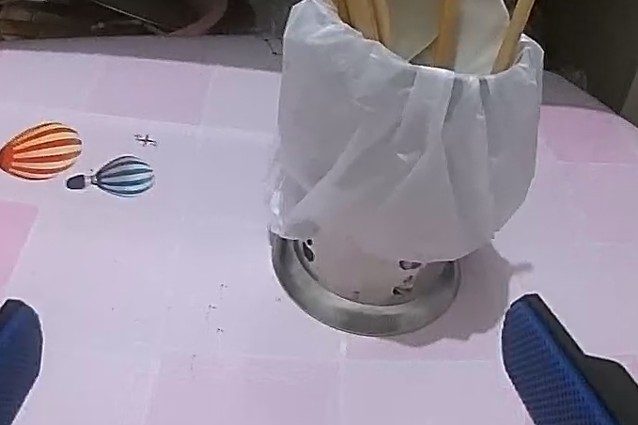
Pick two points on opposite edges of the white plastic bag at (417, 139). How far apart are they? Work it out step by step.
Actual span ≈ 12.6 cm
Opposite edges: (279, 111), (535, 163)
Span in pixels = √((535 - 279)² + (163 - 111)²) = 261 px
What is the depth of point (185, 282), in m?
0.336
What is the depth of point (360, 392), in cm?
28.6
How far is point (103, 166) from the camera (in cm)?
41.1
